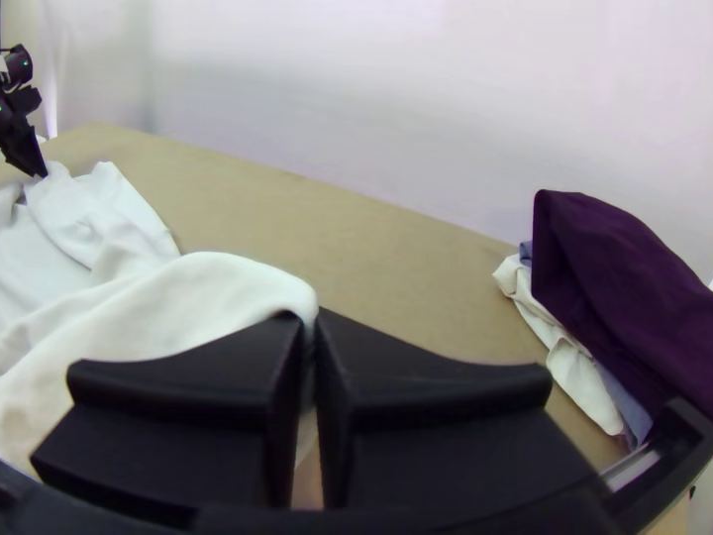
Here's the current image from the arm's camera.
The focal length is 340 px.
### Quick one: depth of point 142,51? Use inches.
21.0 in

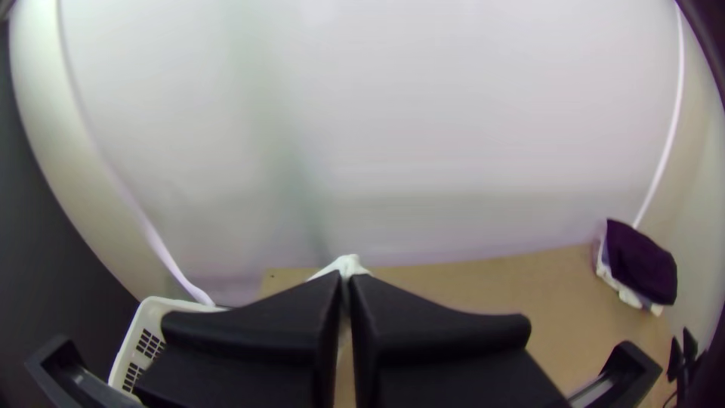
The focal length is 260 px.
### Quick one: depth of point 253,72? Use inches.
16.1 in

